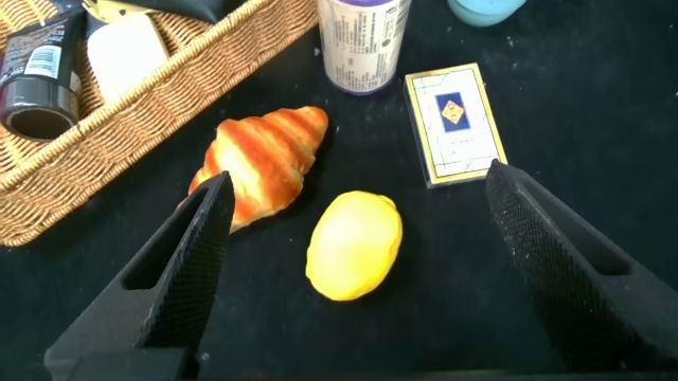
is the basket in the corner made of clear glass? no, it's tan and woven
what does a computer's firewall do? it filters network traffic to block unwanted connections.
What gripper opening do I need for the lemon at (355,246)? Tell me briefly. Measured across, the lemon at (355,246) comes to 5.7 cm.
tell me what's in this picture a gripper reaches over a dark surface with a croissant, a lemon, a small white and gold box, a white container and a woven basket of items.
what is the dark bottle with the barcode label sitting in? it's in the wicker basket.
